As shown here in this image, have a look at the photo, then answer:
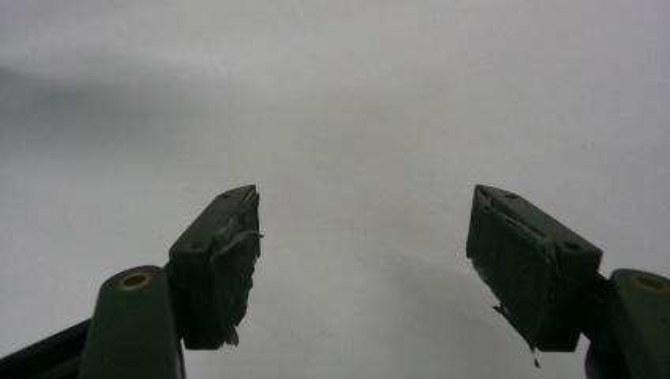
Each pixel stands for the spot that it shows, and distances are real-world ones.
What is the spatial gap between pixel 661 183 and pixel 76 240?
0.883 ft

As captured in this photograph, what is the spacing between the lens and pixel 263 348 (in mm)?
137

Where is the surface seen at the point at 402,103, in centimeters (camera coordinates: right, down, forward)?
(3.5, -4.4, 17.8)

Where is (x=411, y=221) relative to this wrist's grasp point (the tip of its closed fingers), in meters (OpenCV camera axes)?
(0.025, 0.008, 0.039)

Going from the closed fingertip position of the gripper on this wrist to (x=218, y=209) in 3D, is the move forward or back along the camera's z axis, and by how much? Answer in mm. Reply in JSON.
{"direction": "back", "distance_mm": 27}

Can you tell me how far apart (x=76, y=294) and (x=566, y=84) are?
25.7cm

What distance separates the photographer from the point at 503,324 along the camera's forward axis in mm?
130

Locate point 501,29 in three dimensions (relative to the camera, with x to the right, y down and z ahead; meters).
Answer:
(0.093, -0.089, 0.190)

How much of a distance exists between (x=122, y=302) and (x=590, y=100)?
0.664 ft

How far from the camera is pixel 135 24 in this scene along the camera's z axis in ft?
0.78

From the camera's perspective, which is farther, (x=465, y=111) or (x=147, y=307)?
(x=465, y=111)

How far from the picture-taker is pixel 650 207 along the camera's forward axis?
0.14m

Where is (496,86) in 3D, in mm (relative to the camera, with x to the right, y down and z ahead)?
(83, -53, 175)

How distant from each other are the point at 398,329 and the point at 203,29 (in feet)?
0.70

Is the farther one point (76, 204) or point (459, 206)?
point (76, 204)

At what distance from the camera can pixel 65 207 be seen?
178mm

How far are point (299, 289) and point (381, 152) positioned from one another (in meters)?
0.07

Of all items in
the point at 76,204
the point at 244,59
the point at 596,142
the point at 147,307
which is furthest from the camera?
the point at 244,59

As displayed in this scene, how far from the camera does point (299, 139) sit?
17.7cm

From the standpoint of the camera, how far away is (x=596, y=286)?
0.220ft

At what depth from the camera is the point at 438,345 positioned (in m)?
0.13

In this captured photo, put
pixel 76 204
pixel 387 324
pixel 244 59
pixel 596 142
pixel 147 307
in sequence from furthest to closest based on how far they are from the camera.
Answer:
pixel 244 59, pixel 76 204, pixel 596 142, pixel 387 324, pixel 147 307

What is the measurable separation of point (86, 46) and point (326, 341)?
0.25m

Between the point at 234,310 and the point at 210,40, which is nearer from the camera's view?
the point at 234,310

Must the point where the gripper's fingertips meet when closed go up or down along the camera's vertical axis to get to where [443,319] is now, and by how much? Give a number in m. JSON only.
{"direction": "down", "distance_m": 0.044}

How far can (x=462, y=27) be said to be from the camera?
19.4 cm

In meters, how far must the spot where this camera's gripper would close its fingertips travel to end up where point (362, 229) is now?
0.04
